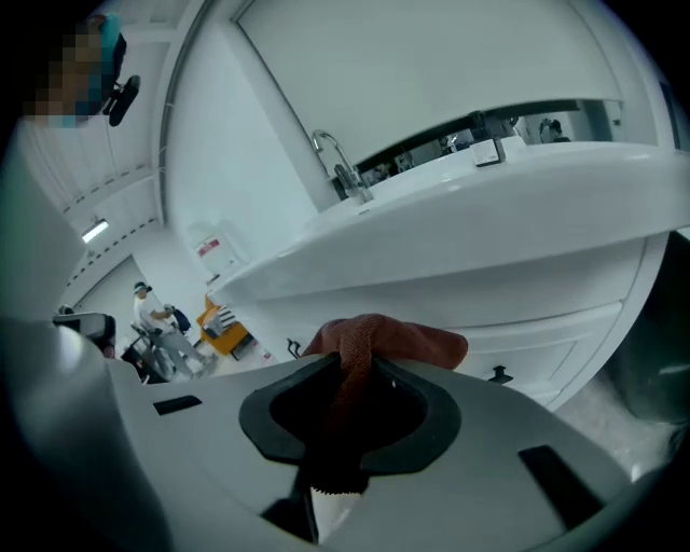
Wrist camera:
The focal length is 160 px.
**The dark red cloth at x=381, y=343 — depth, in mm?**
98

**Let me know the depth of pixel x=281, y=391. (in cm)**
5.7

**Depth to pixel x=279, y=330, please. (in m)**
0.356

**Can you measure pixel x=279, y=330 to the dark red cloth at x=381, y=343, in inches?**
13.0

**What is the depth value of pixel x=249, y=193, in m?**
0.813

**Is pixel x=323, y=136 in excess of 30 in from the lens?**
no

